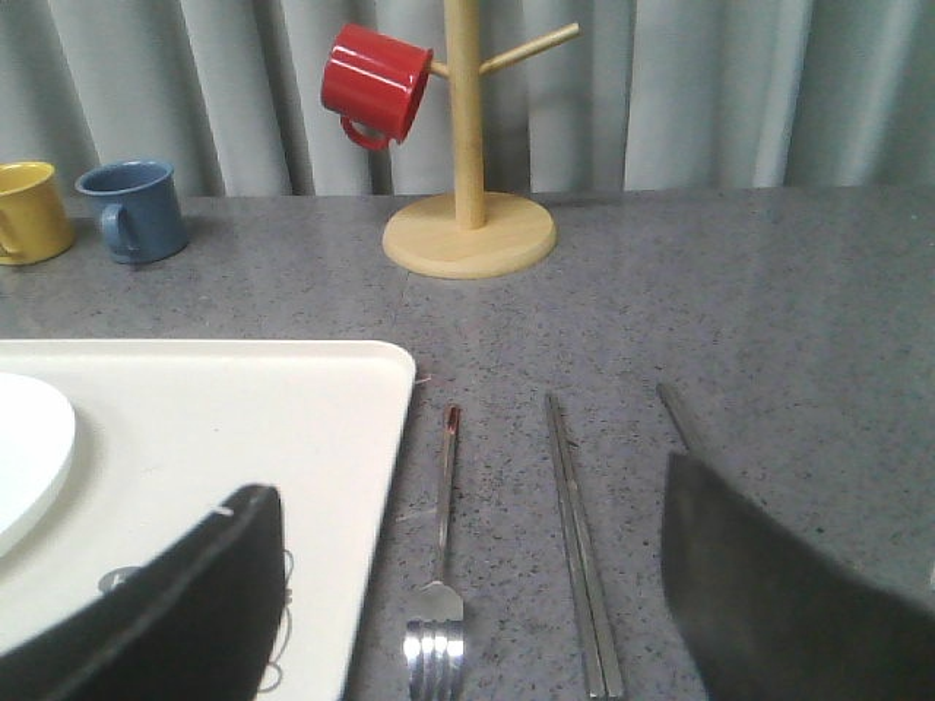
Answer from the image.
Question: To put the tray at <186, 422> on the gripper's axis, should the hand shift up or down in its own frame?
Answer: down

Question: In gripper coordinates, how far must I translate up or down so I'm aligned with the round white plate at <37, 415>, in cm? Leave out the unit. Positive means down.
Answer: 12.0

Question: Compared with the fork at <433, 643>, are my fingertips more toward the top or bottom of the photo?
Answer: top

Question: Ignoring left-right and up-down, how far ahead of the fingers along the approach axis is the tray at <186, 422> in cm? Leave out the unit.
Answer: 28.1

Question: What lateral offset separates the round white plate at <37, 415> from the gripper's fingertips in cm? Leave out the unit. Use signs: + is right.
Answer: -25.1

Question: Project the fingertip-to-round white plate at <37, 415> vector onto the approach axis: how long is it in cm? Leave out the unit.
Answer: 27.6

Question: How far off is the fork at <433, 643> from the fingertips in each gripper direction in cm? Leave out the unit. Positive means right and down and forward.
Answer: (-1.6, 15.4, 13.7)

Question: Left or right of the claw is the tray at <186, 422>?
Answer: left

